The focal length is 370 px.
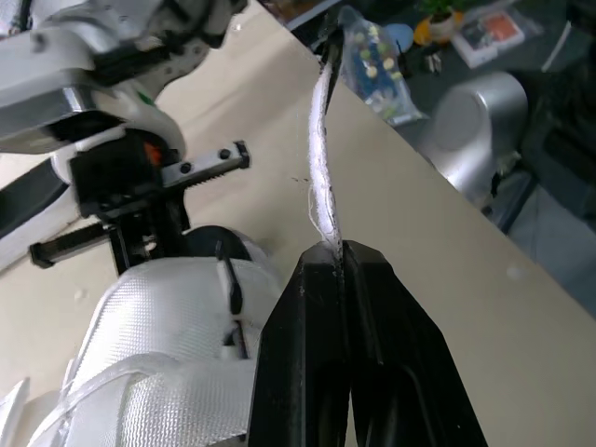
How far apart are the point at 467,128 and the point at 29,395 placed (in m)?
0.434

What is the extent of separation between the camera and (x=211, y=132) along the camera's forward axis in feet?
0.903

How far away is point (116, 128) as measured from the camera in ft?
0.495

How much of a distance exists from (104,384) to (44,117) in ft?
0.268

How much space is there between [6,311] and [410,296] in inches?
11.93

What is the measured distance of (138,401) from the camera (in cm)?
9.1

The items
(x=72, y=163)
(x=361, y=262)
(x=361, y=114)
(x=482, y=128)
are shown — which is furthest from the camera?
(x=482, y=128)

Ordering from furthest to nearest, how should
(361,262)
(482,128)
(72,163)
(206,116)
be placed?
1. (482,128)
2. (206,116)
3. (72,163)
4. (361,262)

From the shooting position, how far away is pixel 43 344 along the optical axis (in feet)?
0.732

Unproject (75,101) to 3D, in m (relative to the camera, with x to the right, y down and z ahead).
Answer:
(-0.071, -0.038, 0.113)

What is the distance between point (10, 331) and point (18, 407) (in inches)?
2.48

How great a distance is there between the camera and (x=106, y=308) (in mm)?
136

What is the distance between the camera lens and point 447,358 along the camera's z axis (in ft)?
0.200

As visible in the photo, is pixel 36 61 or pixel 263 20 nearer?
pixel 36 61

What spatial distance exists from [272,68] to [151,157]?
164mm

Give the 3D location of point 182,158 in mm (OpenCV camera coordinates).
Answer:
(-62, -34, 189)

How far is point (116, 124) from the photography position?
5.76 inches

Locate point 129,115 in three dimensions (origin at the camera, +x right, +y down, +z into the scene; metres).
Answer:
(-0.070, -0.044, 0.148)

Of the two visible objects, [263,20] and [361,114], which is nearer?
[361,114]

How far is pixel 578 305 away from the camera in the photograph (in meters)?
0.128

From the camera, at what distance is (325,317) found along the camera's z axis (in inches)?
2.58

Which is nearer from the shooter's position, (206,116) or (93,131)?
(93,131)
